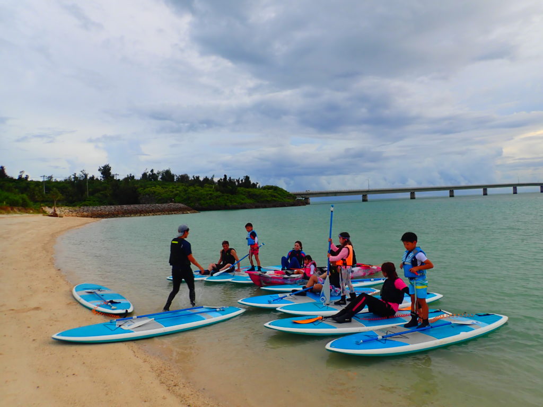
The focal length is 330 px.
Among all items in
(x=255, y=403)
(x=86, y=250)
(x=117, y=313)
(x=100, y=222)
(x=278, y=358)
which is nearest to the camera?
(x=255, y=403)

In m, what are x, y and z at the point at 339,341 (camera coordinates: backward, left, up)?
(-6.70, -1.38, -2.78)

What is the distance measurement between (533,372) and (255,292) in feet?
26.4

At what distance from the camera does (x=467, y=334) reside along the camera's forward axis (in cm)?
725

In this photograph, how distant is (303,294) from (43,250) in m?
18.7

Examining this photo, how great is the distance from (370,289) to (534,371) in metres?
5.85

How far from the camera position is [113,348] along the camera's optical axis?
22.3 ft

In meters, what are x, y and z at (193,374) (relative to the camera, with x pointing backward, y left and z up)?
(-5.98, 1.40, -3.09)

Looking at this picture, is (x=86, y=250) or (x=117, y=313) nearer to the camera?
(x=117, y=313)

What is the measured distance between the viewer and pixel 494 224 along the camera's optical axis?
3525 cm

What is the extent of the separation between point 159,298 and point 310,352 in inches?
250

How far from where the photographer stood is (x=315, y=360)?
6617 mm

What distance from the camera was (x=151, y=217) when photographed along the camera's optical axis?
79375 millimetres

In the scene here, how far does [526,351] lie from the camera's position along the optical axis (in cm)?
711

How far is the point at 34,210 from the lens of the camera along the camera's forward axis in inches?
2272

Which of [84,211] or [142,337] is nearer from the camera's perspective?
[142,337]

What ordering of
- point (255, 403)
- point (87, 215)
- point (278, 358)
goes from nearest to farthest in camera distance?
point (255, 403)
point (278, 358)
point (87, 215)

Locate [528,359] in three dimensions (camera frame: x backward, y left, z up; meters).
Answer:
(-6.78, -5.25, -3.18)

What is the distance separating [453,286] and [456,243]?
501 inches

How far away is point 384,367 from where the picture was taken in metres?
6.30

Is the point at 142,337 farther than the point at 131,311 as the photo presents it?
No

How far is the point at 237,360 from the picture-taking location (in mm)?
6598

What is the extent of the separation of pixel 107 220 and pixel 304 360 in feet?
224
